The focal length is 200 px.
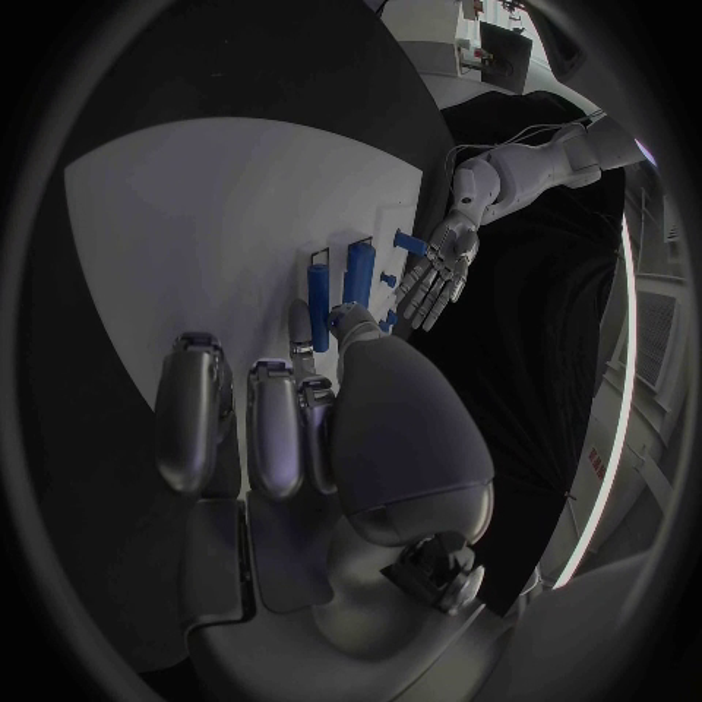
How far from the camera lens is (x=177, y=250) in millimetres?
69

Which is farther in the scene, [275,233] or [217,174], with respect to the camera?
[275,233]

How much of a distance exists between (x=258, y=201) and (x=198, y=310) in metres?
0.06

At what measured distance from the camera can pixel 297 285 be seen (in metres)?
0.15

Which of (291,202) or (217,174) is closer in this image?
(217,174)

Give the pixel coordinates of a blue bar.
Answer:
[319,303]

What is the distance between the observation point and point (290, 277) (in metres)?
0.14

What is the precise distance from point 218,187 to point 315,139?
72 millimetres

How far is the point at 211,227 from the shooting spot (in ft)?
0.26

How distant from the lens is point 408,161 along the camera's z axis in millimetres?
236

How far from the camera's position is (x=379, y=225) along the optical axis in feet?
0.74

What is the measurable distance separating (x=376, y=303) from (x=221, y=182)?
10.13 inches

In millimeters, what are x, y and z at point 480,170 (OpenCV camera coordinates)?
(249, -268, 258)

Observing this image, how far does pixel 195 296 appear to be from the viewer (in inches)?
3.37

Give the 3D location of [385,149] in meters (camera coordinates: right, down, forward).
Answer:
(0.044, -0.183, 0.179)

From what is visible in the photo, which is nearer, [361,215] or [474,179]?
[361,215]

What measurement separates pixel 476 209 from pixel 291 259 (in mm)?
352

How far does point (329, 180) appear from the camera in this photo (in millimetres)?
131
